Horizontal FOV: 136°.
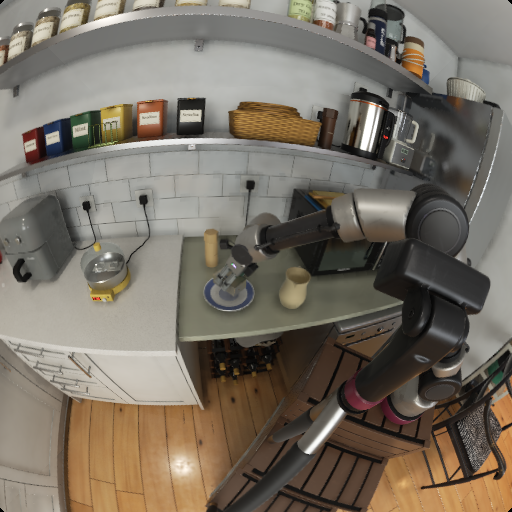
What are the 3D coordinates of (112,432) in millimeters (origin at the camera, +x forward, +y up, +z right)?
(813, -1105, -898)

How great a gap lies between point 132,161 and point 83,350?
73.7 centimetres

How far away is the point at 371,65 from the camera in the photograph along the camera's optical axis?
0.53 meters

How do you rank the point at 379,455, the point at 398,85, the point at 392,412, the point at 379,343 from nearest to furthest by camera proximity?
the point at 392,412 < the point at 379,455 < the point at 398,85 < the point at 379,343

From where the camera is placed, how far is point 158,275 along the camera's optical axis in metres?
0.76

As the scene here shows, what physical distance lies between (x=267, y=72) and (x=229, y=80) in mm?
158

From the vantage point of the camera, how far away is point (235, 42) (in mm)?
542

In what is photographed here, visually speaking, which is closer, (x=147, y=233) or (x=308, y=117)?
(x=308, y=117)

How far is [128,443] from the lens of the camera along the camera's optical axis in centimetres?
79.2

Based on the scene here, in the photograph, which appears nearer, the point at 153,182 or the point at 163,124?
the point at 163,124

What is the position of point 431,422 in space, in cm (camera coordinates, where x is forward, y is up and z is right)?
(38.3, -54.2, 57.2)

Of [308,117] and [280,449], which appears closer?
[280,449]

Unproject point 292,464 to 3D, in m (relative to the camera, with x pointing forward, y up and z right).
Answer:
(0.194, -0.284, 0.050)

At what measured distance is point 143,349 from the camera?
51.4 centimetres

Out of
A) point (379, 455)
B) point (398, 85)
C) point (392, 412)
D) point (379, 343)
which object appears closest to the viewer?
point (392, 412)

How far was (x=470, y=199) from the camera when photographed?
0.53m

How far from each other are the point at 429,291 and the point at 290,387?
53.46 inches

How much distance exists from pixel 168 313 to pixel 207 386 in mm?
915

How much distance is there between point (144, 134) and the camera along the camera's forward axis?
0.59m

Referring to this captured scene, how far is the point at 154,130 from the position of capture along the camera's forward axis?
591mm

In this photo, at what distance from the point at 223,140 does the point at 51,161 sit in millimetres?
601

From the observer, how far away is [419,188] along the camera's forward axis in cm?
27.2

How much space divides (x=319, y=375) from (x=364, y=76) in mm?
1263
